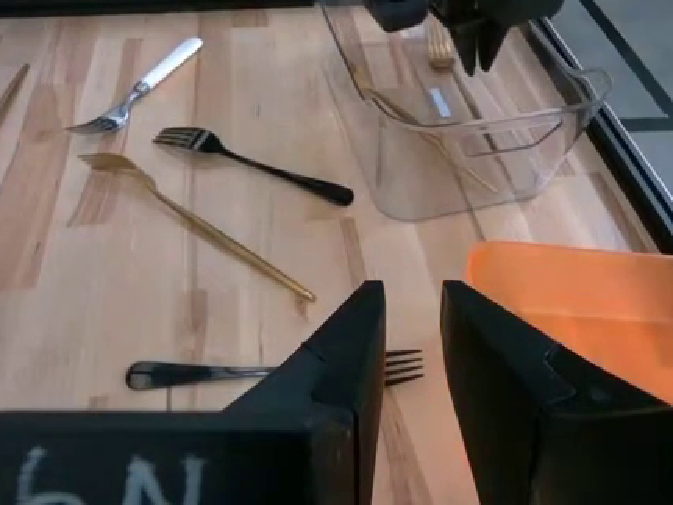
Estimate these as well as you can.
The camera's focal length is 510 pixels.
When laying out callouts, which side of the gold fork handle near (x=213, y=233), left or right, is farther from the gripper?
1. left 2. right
1

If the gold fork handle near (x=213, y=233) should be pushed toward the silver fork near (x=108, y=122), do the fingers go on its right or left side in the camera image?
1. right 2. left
1

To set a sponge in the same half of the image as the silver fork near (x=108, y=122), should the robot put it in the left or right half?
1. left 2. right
1

